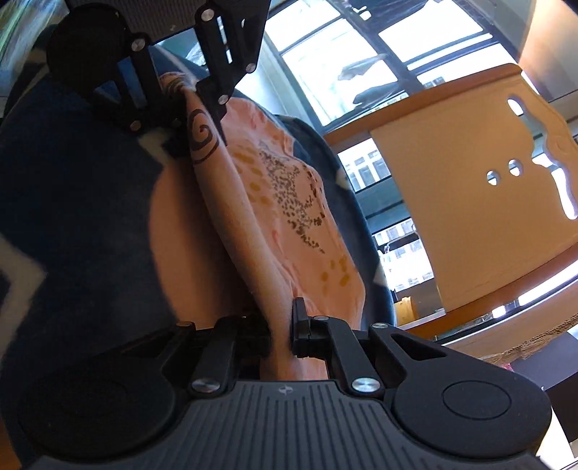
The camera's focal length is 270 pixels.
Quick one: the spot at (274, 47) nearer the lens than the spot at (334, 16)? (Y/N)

N.

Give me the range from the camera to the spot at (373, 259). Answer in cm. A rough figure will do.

38 centimetres.

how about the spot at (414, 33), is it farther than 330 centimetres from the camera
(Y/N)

N.

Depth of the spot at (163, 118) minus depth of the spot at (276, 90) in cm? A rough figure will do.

-215 centimetres.

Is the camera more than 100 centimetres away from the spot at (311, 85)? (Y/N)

Y.

